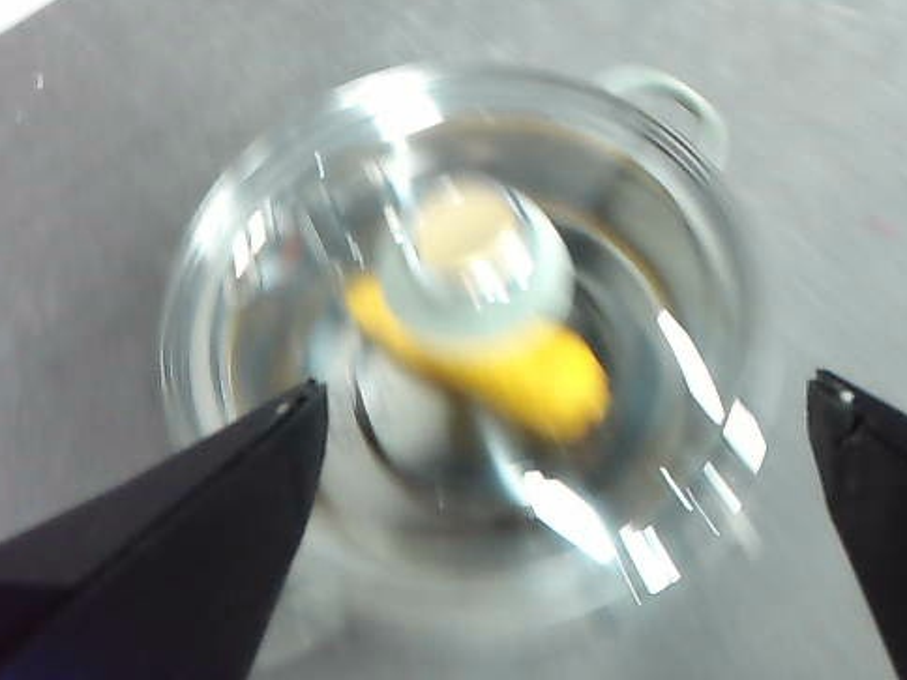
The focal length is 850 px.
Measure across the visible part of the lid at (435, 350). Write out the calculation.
Real size: about 23.4 cm
Edge pixels: (164, 368), (753, 330)
Apparent size = sqrt((753 - 164)^2 + (368 - 330)^2) = 590 px
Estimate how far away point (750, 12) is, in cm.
60.1
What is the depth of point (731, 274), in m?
0.363
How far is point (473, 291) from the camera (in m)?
0.295
